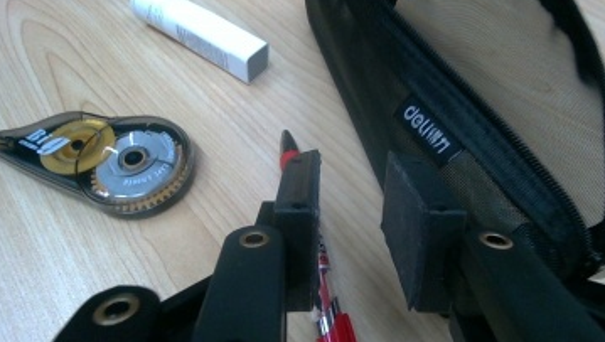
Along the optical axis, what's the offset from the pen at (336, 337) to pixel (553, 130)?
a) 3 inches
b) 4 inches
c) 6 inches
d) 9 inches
a
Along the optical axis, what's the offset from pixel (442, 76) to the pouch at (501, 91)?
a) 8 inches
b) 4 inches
b
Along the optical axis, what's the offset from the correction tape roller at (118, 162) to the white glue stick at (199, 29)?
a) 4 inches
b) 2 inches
b
